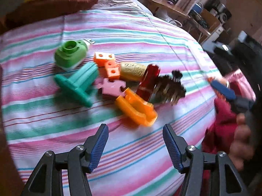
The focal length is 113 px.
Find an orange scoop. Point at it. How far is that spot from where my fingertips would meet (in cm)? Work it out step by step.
Where the fingertips would meet: pixel (135, 125), depth ≈ 13.1 cm
Orange scoop: pixel (136, 108), depth ≈ 18.1 cm
Ahead = object depth − fingertip depth = 18.1 − 13.1 = 5.0 cm
Right of the fingertips ≈ 0.2 cm
Down from the fingertips ≈ -1.5 cm
Distance = √(ahead² + right² + down²) = √(5.0² + 0.2² + (-1.5)²) = 5.2 cm
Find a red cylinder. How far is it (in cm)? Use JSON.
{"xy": [149, 82], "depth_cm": 18.9}
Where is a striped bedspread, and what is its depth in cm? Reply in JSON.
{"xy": [137, 28], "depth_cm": 33.4}
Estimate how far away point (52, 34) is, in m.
0.197
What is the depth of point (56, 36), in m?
0.201
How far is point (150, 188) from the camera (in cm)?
13.5
